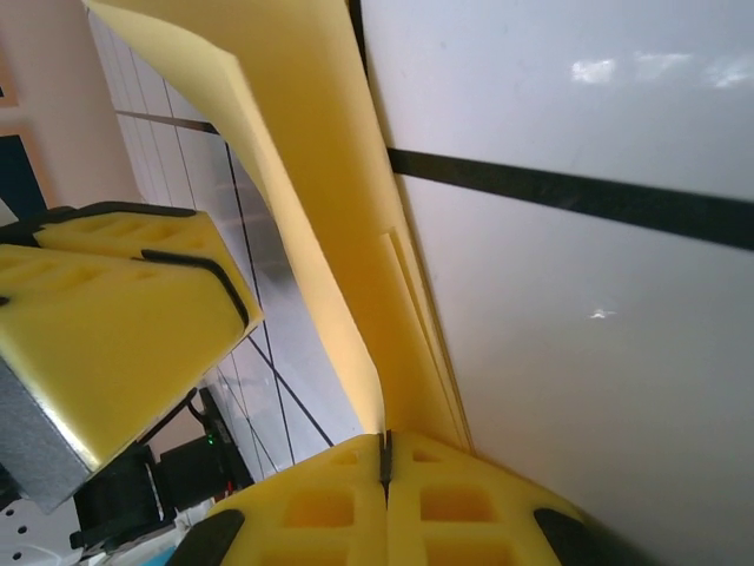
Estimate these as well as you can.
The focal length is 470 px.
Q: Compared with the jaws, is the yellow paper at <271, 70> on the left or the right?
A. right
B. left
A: B. left
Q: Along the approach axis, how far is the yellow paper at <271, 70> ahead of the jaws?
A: 0.8 centimeters
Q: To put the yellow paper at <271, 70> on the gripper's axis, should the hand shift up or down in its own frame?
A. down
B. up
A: B. up
